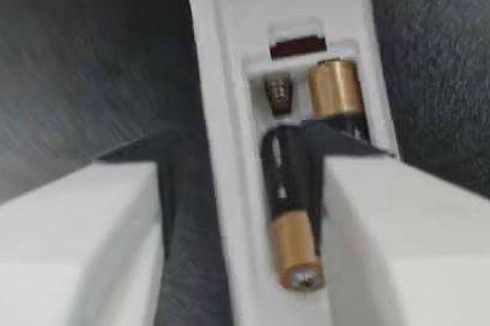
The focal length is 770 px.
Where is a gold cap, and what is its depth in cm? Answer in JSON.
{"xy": [334, 85], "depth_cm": 21.0}
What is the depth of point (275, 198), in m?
0.199
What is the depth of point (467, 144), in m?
0.223
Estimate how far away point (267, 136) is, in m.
0.209
